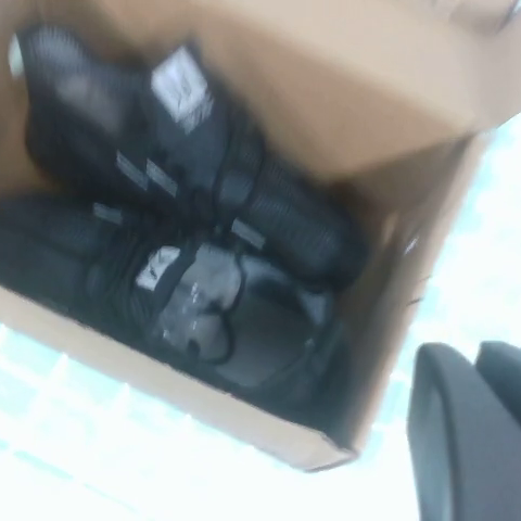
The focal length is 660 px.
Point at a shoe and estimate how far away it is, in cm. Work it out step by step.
Pixel: (143, 136)
Edge pixels: (165, 213), (217, 80)
Size in the image = sqrt((217 - 165)^2 + (213 - 80)^2) = 143 px
Physical size ≈ 9.6 cm
Distance = focal length * physical size / size in the image = 660 * 9.6 / 143 = 44.3 cm
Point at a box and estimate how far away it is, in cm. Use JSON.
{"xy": [378, 94], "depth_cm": 42.0}
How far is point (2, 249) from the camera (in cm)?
44.0
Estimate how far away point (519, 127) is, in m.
0.56
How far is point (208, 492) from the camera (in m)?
0.44
